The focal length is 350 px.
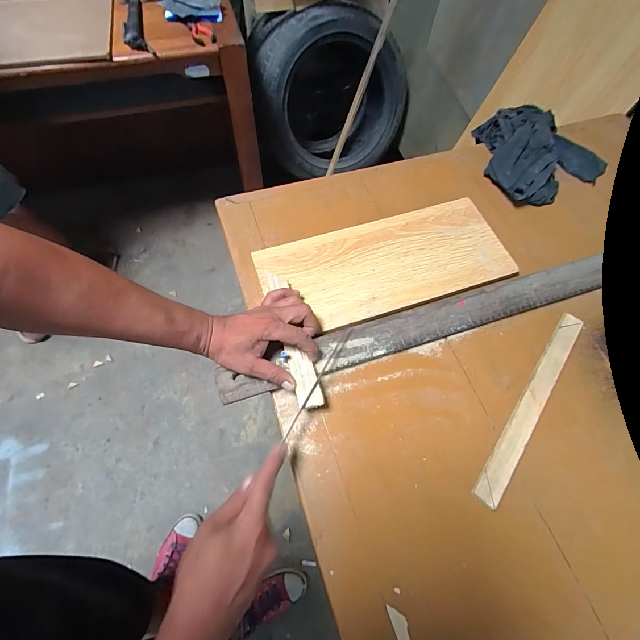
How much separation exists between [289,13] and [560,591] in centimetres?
164.1

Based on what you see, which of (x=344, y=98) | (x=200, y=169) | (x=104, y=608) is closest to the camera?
(x=104, y=608)

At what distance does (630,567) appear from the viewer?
14.54 inches

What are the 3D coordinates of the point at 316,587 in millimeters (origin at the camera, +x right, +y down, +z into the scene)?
(-9, 747, 981)

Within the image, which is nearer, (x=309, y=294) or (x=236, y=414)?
(x=309, y=294)

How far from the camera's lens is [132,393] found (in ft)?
4.064

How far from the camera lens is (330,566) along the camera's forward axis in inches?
14.53

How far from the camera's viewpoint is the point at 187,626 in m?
0.274

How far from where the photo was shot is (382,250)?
53.7cm

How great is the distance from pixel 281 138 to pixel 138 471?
1.293m

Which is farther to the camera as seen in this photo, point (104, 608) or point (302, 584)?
point (302, 584)

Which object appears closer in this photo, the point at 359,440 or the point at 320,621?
the point at 359,440

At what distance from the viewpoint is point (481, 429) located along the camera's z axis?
43.1 centimetres

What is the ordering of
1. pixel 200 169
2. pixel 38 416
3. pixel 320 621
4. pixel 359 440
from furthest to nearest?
1. pixel 200 169
2. pixel 38 416
3. pixel 320 621
4. pixel 359 440

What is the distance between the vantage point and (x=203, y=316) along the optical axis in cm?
42.1

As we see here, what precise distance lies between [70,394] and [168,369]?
329 millimetres

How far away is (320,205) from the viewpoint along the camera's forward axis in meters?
0.588

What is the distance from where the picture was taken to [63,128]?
110.9 cm

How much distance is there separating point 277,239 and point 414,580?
46.8cm

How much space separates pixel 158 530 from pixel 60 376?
0.639 metres

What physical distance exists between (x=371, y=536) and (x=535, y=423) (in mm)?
239

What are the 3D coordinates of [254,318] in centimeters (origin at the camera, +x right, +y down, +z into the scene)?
(-7.9, -0.2, 42.2)

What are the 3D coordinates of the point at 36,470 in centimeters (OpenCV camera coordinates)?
(-89.2, 47.3, 110.6)
